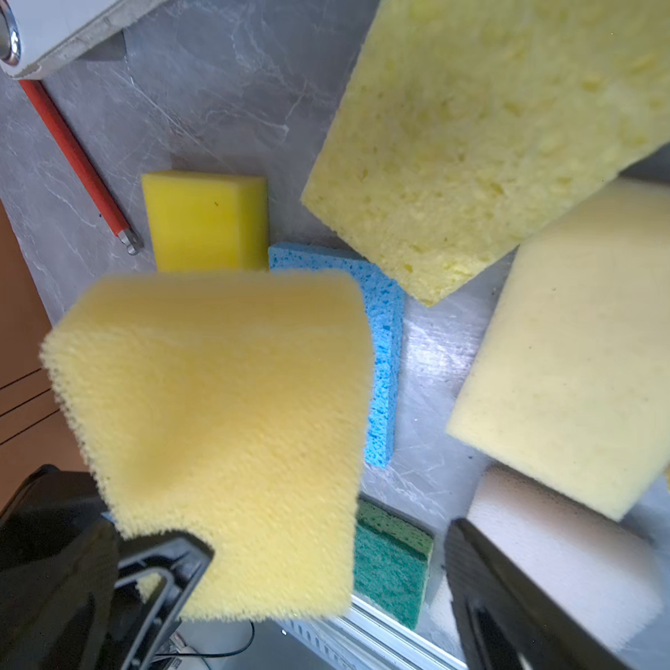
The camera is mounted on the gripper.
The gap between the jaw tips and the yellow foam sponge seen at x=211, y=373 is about 2 inches.
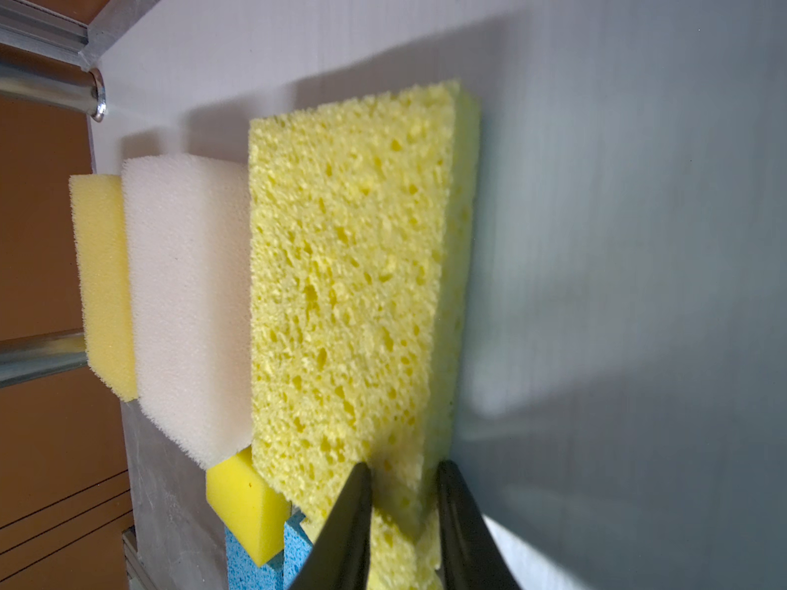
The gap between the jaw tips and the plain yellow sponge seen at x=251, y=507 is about 8 inches.
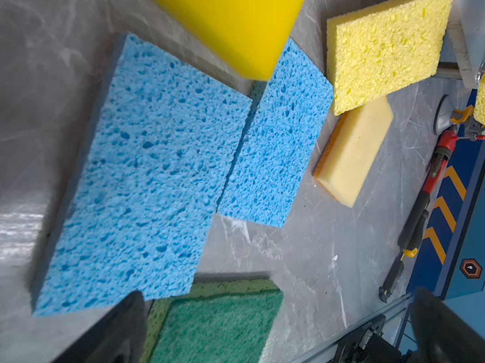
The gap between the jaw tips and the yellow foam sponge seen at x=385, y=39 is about 8 inches.
